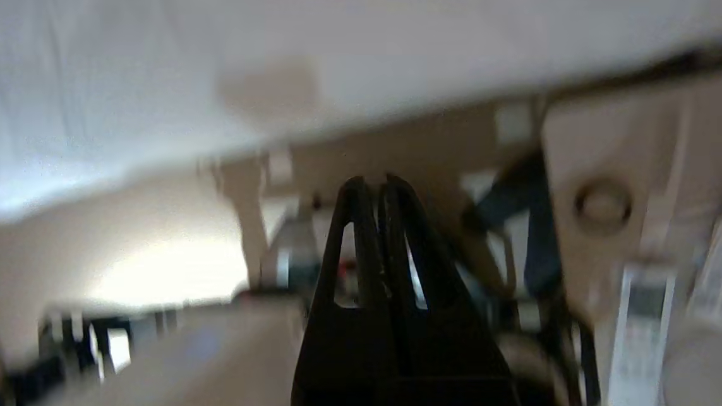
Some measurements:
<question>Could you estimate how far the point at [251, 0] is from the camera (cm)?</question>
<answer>I'd estimate 46.7cm.</answer>
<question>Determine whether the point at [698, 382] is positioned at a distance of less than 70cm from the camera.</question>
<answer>yep</answer>
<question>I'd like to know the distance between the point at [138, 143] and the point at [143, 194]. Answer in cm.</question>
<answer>Somewhere around 95.7cm.</answer>
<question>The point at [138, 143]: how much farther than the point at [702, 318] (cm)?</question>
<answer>Just about 11.3cm.</answer>
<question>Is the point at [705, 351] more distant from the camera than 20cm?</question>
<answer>yep</answer>
